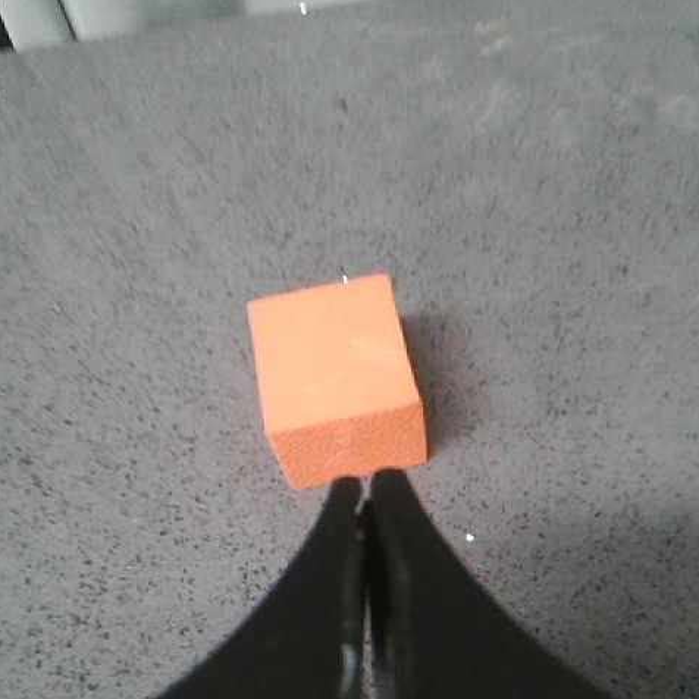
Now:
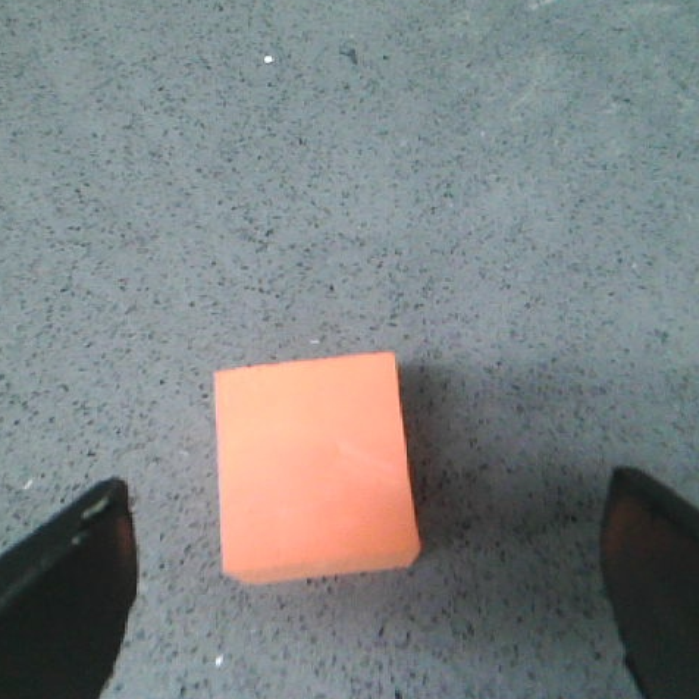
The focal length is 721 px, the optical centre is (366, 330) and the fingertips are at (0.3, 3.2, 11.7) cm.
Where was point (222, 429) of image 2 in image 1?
[257, 339]
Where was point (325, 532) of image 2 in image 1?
[343, 398]
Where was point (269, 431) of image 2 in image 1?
[293, 336]
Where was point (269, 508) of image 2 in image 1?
[298, 388]
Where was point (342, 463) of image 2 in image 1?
[352, 351]
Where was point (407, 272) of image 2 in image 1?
[403, 250]
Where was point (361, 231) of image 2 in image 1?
[362, 225]
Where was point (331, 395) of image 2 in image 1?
[340, 307]
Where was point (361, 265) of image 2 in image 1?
[365, 249]
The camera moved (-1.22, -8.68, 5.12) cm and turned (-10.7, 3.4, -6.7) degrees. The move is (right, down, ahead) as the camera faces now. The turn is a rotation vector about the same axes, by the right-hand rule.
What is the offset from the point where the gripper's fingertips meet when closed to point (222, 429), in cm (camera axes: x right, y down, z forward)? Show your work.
In image 1: (257, 339)
Lens distortion: small
With the camera's turn undone = (257, 339) rotated by (10.7, -3.4, 6.7) degrees = (218, 187)
Shift in y = 187 - 429 = -242 px
Pixels from centre = 187 - 330 = -143 px
Depth = (focal length × move down - pixels from centre × move ahead) / shift = (721 × (-8.68) - (-143) × 5.12) / (-242) = (-6258.28 - (-732.16)) / (-242) = -5526.12 / (-242) = 22.8 cm
Right of the camera = (x - centre x) × depth / focal length = (222 - 366) × 22.8 / 721 = -4.6 cm
Down from the camera = (y - centre y) × depth / focal length = (429 - 330) × 22.8 / 721 = 3.1 cm
From the fingertips = (right, down, depth) - fingertips = (-4.6, 3.1, 22.8) - (0.3, 3.2, 11.7) = (-4.9, -0.1, 11.1) cm
Would the fingertips close on that exact spot? no
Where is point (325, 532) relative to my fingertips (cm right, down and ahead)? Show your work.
In image 1: (343, 398)
Lens distortion: small
With the camera's turn undone = (343, 398) rotated by (10.7, -3.4, 6.7) degrees = (300, 258)
Shift in y = 258 - 532 = -274 px
Pixels from centre = 258 - 330 = -72 px
Depth = (focal length × move down - pixels from centre × move ahead) / shift = (721 × (-8.68) - (-72) × 5.12) / (-274) = (-6258.28 - (-368.64)) / (-274) = -5889.64 / (-274) = 21.5 cm
Right of the camera = (x - centre x) × depth / focal length = (325 - 366) × 21.5 / 721 = -1.2 cm
Down from the camera = (y - centre y) × depth / focal length = (532 - 330) × 21.5 / 721 = 6.0 cm
From the fingertips = (right, down, depth) - fingertips = (-1.2, 6.0, 21.5) - (0.3, 3.2, 11.7) = (-1.5, 2.8, 9.8) cm
Would the fingertips close on that exact spot? no
